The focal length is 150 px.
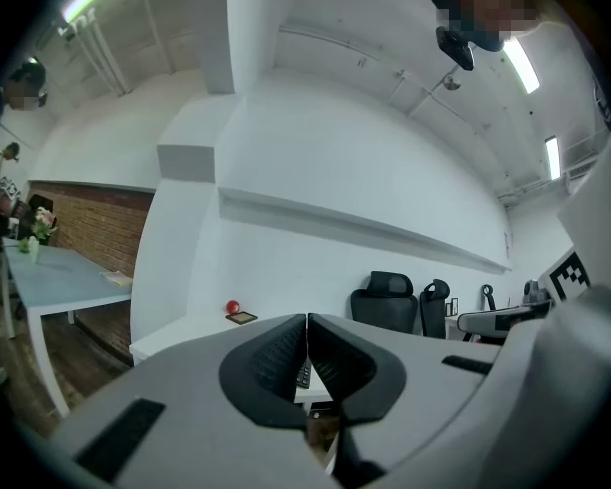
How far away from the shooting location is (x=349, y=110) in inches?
45.98

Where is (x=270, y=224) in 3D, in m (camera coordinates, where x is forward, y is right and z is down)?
(1.020, -0.241, -0.138)

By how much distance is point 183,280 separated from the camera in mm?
690

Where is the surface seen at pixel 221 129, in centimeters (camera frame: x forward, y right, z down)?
(68.2, -48.8, -66.3)

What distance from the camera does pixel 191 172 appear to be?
73.3cm

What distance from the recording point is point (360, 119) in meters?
1.178

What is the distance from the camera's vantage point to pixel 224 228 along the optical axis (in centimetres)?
95.1

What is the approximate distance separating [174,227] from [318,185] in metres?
0.924

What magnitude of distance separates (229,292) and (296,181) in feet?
2.765

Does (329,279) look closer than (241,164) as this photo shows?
No

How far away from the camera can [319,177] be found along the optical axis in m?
0.968

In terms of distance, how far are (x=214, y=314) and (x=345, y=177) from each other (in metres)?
1.253

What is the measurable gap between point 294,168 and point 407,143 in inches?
55.07

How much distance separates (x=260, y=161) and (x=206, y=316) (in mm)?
1008

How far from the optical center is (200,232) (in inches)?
29.35

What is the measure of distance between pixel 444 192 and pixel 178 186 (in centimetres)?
247.3

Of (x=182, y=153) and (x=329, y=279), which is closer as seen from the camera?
(x=182, y=153)

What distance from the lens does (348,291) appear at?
107.9 centimetres

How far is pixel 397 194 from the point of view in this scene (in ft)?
3.649

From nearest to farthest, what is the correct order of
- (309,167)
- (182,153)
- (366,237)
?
(182,153)
(309,167)
(366,237)

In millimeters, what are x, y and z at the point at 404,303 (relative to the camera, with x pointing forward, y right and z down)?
(1007, 764, 461)

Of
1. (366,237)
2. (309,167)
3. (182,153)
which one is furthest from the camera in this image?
(366,237)

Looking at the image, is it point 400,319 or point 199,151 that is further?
point 400,319
